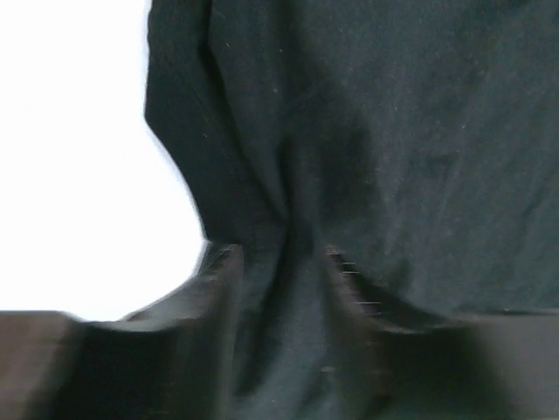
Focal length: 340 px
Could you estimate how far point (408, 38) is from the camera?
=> ~146 mm
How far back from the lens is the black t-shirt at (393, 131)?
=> ~162 mm
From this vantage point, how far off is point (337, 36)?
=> ~137 mm
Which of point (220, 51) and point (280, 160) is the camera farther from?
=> point (280, 160)
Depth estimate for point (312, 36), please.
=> ~134 mm
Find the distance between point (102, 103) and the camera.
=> ~123 mm
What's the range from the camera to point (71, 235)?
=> ~139 mm
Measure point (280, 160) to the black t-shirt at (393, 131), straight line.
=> ~57 mm
